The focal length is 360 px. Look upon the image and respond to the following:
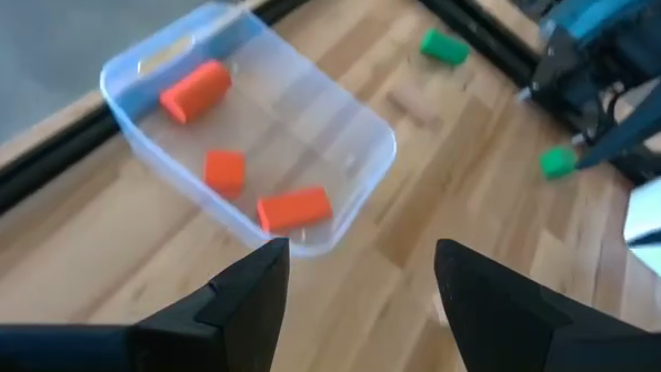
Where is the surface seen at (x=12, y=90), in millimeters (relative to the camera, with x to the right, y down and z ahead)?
(-1020, -306, 1167)

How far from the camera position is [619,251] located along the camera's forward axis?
0.467m

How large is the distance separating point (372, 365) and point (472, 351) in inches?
9.52

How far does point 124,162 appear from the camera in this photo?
0.299m

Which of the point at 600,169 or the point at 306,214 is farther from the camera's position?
the point at 600,169

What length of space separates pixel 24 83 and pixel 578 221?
5.112 ft

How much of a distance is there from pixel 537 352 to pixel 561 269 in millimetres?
433

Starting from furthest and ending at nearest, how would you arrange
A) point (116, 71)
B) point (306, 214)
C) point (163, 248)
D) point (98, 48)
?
point (98, 48), point (306, 214), point (163, 248), point (116, 71)

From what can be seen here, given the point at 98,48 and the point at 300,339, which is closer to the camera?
the point at 300,339

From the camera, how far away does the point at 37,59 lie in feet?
4.050

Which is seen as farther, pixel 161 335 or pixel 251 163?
pixel 251 163

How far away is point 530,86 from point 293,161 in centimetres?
39.0

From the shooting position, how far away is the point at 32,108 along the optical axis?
1.163 m

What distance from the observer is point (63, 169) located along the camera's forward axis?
280mm

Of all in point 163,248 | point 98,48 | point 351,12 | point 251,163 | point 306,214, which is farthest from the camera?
point 98,48

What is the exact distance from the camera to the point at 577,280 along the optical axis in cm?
41.9

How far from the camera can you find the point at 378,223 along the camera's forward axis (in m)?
0.359

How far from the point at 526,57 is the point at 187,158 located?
521 mm

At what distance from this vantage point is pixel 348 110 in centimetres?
32.2

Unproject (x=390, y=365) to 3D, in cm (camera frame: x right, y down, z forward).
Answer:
(5.2, 15.5, 30.4)

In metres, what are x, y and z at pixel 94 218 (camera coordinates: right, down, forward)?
(-0.180, 0.025, 0.275)

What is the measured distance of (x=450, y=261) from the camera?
9.6 centimetres

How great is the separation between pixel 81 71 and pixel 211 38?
1255 mm
